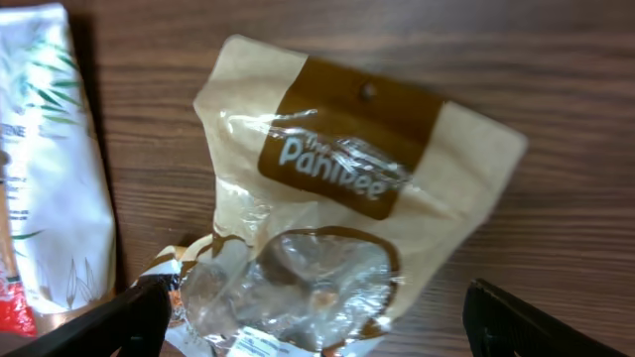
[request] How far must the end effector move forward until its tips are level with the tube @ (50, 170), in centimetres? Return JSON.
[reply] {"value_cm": 10.1}
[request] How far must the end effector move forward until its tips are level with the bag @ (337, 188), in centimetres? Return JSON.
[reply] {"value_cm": 5.9}
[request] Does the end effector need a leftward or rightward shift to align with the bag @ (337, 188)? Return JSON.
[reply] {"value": "right"}
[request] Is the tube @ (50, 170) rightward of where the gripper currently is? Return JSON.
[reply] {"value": false}
